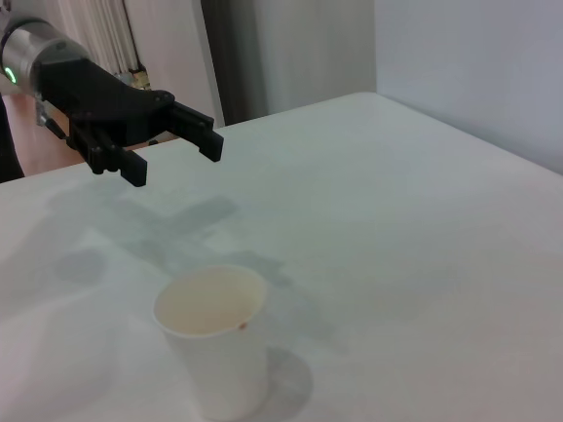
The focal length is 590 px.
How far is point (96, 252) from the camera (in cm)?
60.9
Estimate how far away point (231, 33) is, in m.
1.98
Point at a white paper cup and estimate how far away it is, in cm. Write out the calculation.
Location: (208, 311)
Endpoints: (210, 267), (211, 419)
Apparent size = √((211 - 210)² + (419 - 267)²) = 152 px
Physical size ≈ 10.1 cm
Depth = focal length · physical size / apparent size = 590 · 10.1 / 152 = 39.2 cm
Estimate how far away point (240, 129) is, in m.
0.88
